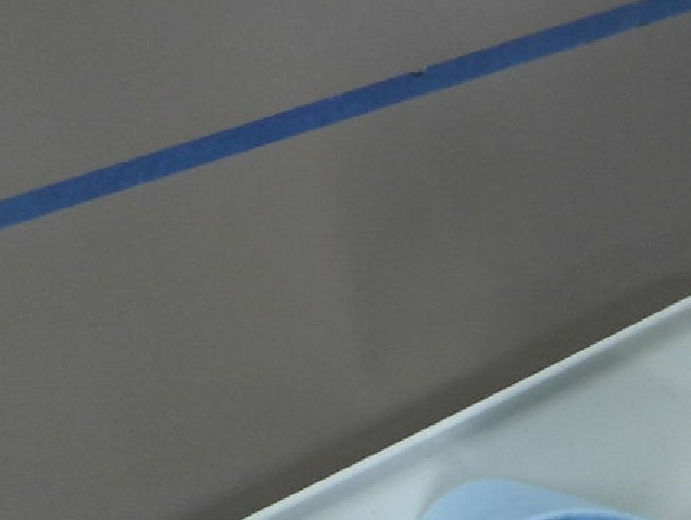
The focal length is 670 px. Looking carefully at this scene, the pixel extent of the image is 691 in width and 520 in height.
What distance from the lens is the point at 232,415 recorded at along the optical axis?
0.230 metres

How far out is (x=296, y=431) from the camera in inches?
9.06

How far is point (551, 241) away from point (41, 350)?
0.599ft

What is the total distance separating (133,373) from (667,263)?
0.192 metres

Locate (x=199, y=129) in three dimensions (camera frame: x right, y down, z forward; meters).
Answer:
(-0.053, -0.047, 0.242)

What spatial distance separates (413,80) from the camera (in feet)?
0.811

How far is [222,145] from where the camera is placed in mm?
241

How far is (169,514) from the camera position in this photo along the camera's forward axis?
22.5 cm

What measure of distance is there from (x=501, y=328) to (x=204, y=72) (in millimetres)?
142

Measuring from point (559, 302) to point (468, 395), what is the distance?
1.82 inches

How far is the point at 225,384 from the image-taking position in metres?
0.231

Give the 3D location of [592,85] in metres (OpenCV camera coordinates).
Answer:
(0.092, -0.065, 0.249)

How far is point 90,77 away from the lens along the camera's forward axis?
24.3 centimetres

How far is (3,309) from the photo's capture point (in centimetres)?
23.1

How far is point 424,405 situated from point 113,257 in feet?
0.394

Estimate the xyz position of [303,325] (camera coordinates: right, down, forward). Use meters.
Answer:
(-0.015, 0.023, 0.235)

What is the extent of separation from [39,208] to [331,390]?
12.1 cm

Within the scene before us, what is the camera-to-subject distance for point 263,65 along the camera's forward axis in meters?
0.246
